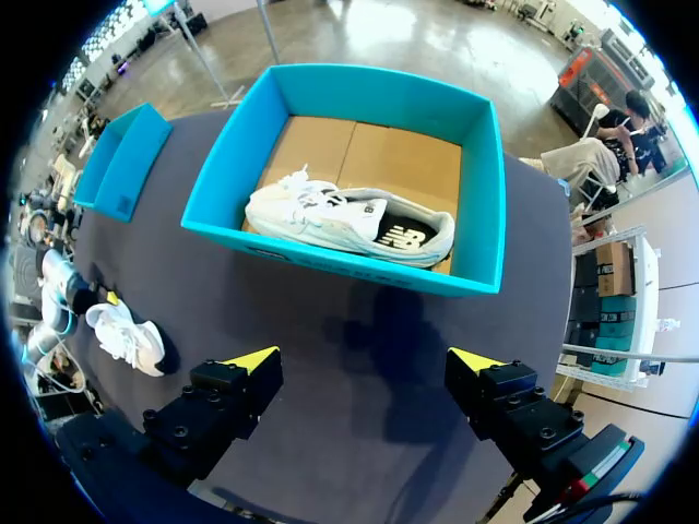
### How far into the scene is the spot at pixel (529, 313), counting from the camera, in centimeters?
34.4 cm.

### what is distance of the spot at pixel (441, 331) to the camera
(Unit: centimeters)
33.9 cm.

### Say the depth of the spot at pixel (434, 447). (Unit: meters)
0.308 m.

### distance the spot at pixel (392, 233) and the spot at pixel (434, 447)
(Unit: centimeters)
37.9 cm.

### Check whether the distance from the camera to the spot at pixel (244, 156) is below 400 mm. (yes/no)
Yes.

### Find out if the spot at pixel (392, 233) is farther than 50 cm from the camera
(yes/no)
No.

